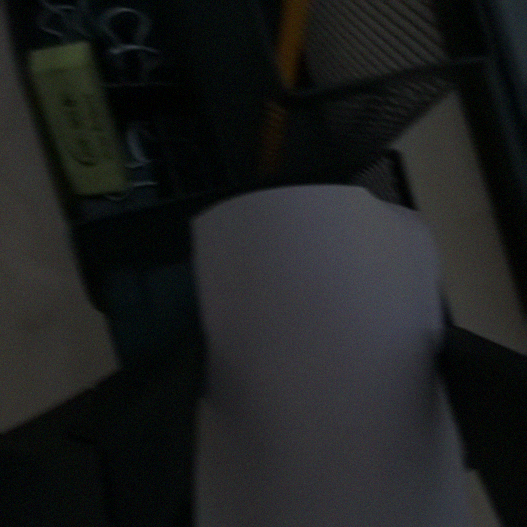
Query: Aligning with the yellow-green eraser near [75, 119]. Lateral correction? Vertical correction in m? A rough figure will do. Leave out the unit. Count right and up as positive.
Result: [-0.08, 0.05]
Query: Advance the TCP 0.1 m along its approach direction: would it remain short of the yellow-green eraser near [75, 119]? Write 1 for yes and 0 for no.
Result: 0
